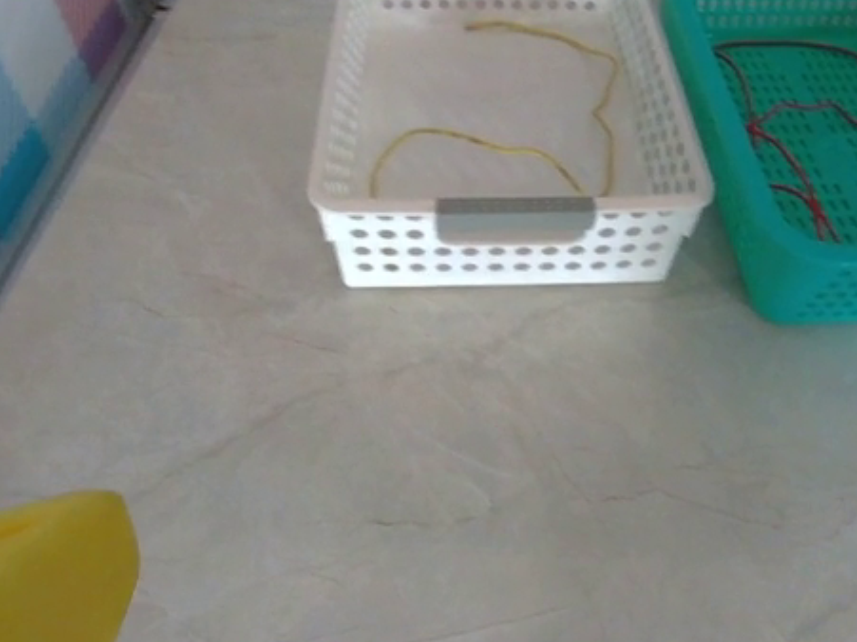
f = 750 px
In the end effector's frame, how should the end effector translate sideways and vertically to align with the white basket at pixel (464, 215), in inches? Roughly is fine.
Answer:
The gripper should go 1 inch left and 3 inches down.
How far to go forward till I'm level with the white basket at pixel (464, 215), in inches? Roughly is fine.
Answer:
The white basket at pixel (464, 215): 11 inches.
